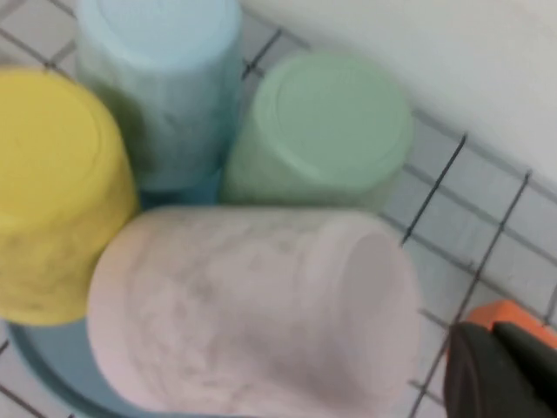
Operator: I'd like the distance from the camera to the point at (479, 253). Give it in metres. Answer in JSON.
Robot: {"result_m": 0.349}
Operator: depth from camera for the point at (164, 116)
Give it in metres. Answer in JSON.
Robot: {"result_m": 0.205}
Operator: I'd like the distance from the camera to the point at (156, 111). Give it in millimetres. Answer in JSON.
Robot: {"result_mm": 203}
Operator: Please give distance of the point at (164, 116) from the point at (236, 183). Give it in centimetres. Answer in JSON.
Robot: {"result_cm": 3.9}
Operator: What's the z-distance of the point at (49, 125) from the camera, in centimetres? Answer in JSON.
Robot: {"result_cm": 16.9}
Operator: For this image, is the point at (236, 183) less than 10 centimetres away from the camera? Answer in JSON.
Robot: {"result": false}
